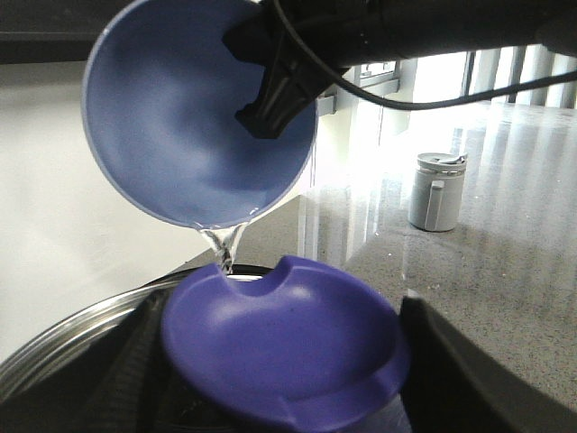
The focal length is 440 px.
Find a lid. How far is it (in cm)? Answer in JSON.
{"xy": [279, 352], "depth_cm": 11.2}
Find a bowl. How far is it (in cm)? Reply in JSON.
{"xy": [180, 117], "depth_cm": 30.6}
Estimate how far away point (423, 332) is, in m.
0.10
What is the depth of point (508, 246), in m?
0.75
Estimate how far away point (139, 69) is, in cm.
28.0
